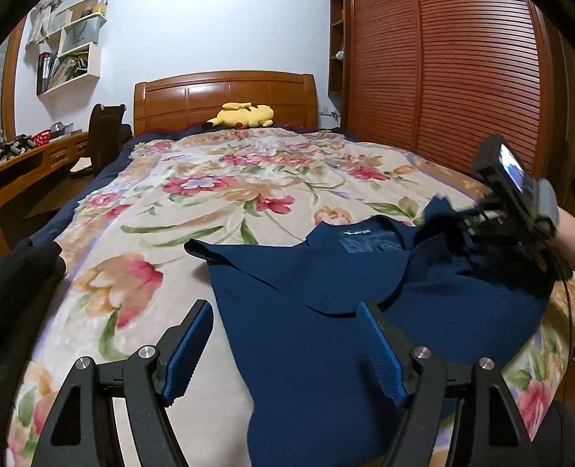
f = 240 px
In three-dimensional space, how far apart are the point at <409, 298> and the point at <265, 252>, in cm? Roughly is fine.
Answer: 18
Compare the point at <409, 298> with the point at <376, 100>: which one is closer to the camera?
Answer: point at <409, 298>
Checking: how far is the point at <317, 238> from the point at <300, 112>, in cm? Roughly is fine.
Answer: 169
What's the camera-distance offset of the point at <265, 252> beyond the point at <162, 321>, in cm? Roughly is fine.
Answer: 9
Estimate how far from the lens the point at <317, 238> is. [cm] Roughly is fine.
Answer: 35
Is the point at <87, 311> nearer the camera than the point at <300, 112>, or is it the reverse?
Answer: point at <87, 311>
